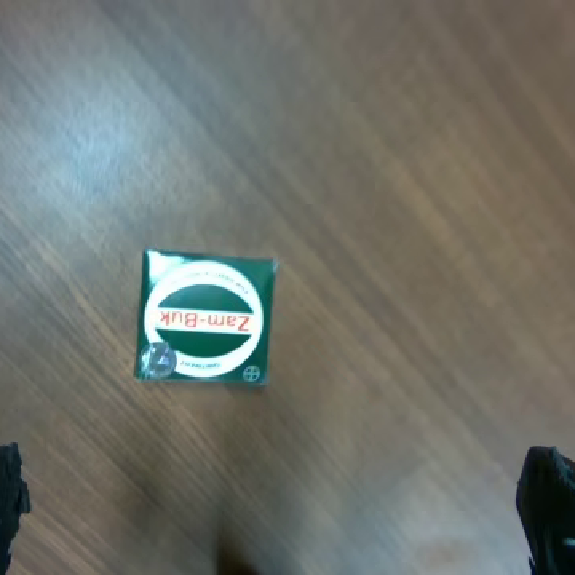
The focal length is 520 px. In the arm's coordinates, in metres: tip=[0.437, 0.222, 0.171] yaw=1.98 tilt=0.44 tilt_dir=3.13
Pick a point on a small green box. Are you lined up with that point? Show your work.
Small green box: at (206, 293)
Going straight down, the gripper lands at: (210, 340)
Gap right in the picture ≈ -0.002 m
Gap up in the picture ≈ 0.023 m
Picture right, in the arm's axes = (cos(yaw), sin(yaw)) = (cos(1.98), sin(1.98)) = (-0.398, 0.917)
Picture up, in the arm's axes = (-sin(yaw), cos(yaw)) = (-0.917, -0.398)
Move = gap right × picture right + gap up × picture up = -0.002 × (-0.398, 0.917) + 0.023 × (-0.917, -0.398) = (-0.020, -0.011) m
Goal = tip + move = (0.437, 0.222) + (-0.020, -0.011) = (0.417, 0.211) m
Length of the move = √((-0.020)² + (-0.011)²) = 0.023 m
Lined up (within 0.02 m)? 0.023 ≥ 0.02, so no
